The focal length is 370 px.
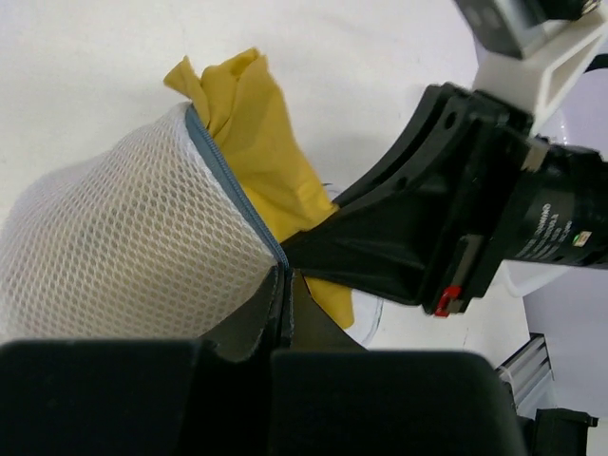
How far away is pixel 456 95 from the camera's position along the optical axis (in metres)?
0.17

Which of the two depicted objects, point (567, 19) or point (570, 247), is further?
point (570, 247)

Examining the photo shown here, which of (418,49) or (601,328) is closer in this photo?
(418,49)

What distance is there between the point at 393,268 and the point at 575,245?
83 mm

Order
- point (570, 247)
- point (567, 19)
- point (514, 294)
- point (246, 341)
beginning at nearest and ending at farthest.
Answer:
point (246, 341) < point (567, 19) < point (570, 247) < point (514, 294)

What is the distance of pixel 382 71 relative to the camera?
493 millimetres

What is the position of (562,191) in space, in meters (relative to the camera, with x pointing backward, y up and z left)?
(-0.163, 0.017, -0.115)

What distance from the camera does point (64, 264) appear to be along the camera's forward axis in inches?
5.89

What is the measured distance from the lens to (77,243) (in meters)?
0.15

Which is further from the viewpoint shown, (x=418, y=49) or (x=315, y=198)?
(x=418, y=49)

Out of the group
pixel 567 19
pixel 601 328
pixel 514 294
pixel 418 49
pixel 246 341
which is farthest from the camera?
pixel 601 328

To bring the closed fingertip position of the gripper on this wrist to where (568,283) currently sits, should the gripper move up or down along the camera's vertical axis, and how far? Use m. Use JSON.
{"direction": "down", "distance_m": 0.079}

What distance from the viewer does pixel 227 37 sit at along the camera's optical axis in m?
0.34

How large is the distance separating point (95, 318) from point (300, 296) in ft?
0.32

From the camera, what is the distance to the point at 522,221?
15.4 centimetres

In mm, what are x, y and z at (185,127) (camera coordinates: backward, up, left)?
(-145, 40, 46)

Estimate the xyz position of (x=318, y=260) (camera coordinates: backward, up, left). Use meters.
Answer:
(-0.191, -0.016, -0.008)

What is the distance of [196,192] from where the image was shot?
0.14 metres

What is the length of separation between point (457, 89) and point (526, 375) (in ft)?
2.17

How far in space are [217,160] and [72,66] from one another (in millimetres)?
197

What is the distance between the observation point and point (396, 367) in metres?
0.03

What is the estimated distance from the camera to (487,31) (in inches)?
6.24

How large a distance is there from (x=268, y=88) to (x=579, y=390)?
2.710 ft

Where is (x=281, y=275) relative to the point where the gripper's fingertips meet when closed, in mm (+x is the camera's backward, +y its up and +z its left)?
(16, 2, 2)

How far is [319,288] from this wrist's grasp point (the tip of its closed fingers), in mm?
58

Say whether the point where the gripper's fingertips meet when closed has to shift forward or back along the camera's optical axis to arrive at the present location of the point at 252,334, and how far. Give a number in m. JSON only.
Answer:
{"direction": "back", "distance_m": 0.067}

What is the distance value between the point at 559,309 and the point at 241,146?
0.76 m
